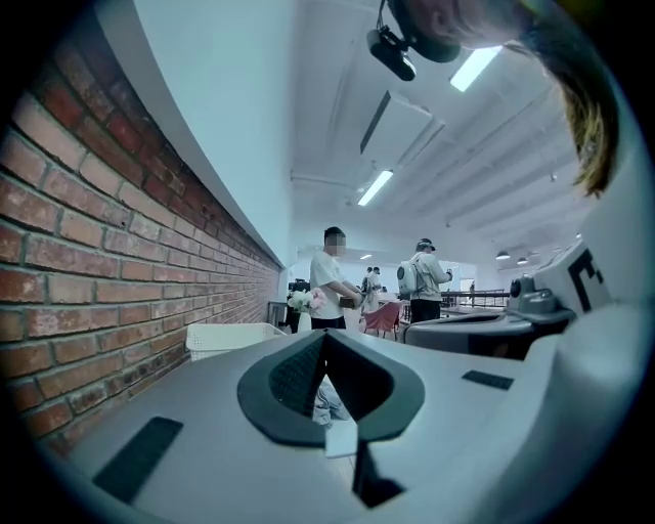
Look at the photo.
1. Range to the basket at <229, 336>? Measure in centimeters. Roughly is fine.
56 cm
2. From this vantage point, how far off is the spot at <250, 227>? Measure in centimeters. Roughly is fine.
91 cm
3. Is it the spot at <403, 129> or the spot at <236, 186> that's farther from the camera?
the spot at <403, 129>
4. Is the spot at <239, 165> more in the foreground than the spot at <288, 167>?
yes
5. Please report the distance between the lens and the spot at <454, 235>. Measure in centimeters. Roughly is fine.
373 cm
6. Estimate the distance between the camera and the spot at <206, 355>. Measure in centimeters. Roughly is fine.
32 cm
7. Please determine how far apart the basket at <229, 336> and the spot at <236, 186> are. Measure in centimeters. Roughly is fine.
64 cm
